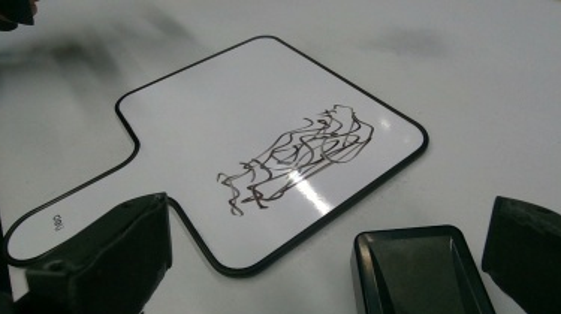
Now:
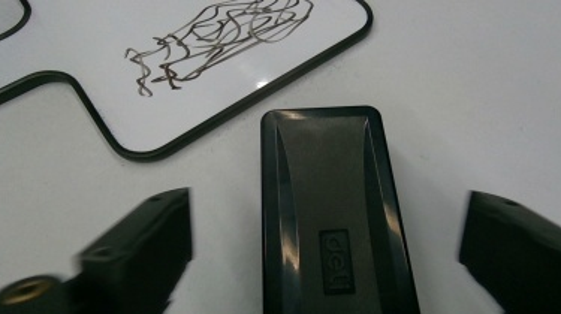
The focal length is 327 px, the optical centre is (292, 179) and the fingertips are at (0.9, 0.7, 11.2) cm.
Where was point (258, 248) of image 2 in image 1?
out of view
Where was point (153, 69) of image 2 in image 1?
[242, 191]
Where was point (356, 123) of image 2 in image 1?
[442, 242]
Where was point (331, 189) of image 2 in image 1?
[431, 309]
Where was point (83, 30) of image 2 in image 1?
[181, 158]
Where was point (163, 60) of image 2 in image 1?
[250, 182]
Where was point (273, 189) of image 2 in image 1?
[376, 310]
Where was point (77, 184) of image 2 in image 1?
[179, 300]
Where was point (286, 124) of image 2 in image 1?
[378, 246]
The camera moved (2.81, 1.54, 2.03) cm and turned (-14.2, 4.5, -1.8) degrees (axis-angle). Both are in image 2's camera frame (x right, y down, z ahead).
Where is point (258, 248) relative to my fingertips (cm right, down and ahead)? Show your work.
Same point in image 1: out of view, so can't triangulate
Estimated depth ≈ 13.5 cm
Right of the camera = (x - centre x) · depth / focal length = (258 - 292) · 13.5 / 327 = -1.4 cm
Down from the camera = (y - centre y) · depth / focal length = (248 - 179) · 13.5 / 327 = 2.8 cm
Offset = (right, down, depth) - fingertips = (-1.4, 2.8, 13.5) - (0.9, 0.7, 11.2) = (-2.3, 2.1, 2.3) cm
If I closed now, would that point be between the fingertips? no
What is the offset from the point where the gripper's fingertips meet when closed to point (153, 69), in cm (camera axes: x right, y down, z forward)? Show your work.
Same point in image 1: (242, 191)
Lens distortion: small
With the camera's turn undone = (242, 191) rotated by (14.2, -4.5, 1.8) degrees = (215, 106)
Parallax in x = 215 - 153 = 62 px
Pixels from centre = 215 - 292 = -77 px
Depth = (focal length · move right - pixels from centre · move ahead) / parallax = (327 · 2.81 - (-77) · 2.03) / 62 = (918.87 - (-156.31)) / 62 = 1075.18 / 62 = 17.3 cm
Right of the camera = (x - centre x) · depth / focal length = (153 - 292) · 17.3 / 327 = -7.4 cm
Down from the camera = (y - centre y) · depth / focal length = (69 - 179) · 17.3 / 327 = -5.8 cm
Offset = (right, down, depth) - fingertips = (-7.4, -5.8, 17.3) - (0.9, 0.7, 11.2) = (-8.3, -6.5, 6.1) cm
If I closed now, would that point be between the fingertips? no
